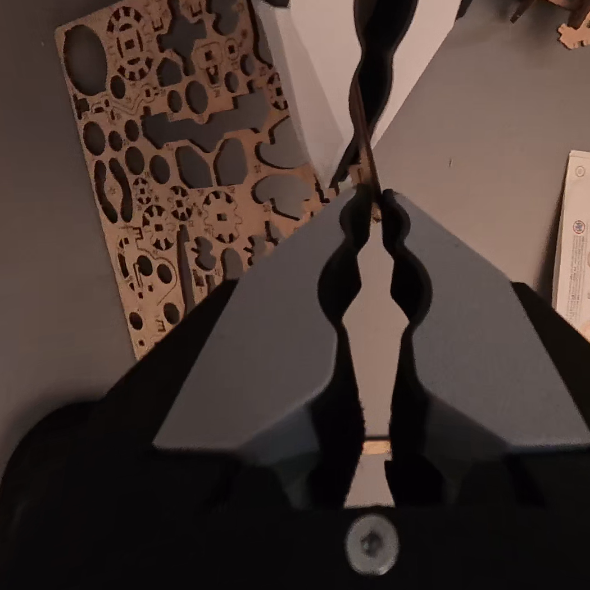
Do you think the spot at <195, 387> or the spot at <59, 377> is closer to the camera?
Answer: The spot at <195, 387> is nearer.
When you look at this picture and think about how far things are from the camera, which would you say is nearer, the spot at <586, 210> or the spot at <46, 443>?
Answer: The spot at <586, 210> sits closer.
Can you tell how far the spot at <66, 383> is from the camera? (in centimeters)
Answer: Looks like 28.7 cm.
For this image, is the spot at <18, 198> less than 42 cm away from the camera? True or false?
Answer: true
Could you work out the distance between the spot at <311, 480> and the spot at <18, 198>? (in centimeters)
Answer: Somewhere around 21.7 cm.
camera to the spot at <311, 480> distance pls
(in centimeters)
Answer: That's 28.2 cm.
